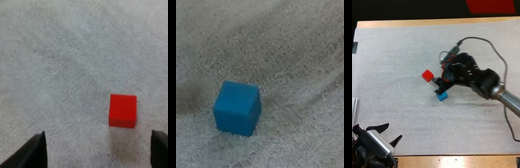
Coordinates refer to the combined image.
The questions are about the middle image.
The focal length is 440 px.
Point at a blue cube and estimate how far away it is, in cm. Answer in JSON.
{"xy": [237, 106], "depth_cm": 44.4}
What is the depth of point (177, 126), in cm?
49.1
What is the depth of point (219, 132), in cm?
48.3
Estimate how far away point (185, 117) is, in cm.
49.8
